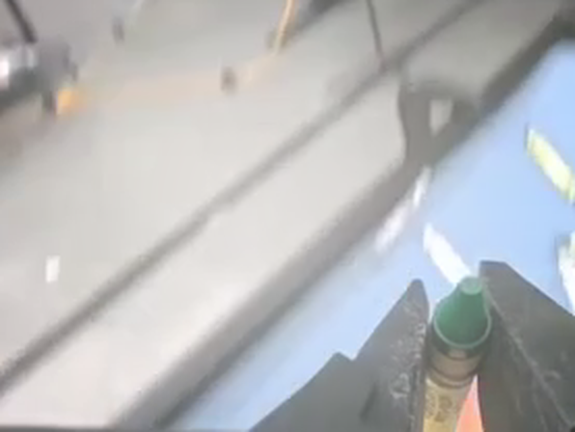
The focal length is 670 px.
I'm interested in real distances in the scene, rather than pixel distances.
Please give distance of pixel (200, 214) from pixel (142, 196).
Roughly 0.27 m
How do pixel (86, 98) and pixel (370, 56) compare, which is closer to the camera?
Pixel (370, 56)
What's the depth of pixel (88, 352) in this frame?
Roughly 1.73 m
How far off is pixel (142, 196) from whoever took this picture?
Roughly 2.23 m
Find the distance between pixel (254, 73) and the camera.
Roughly 2.74 m
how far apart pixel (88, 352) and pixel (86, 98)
Roughly 1.59 m
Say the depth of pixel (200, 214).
Roughly 2.07 m
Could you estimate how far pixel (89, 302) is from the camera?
Roughly 1.89 m
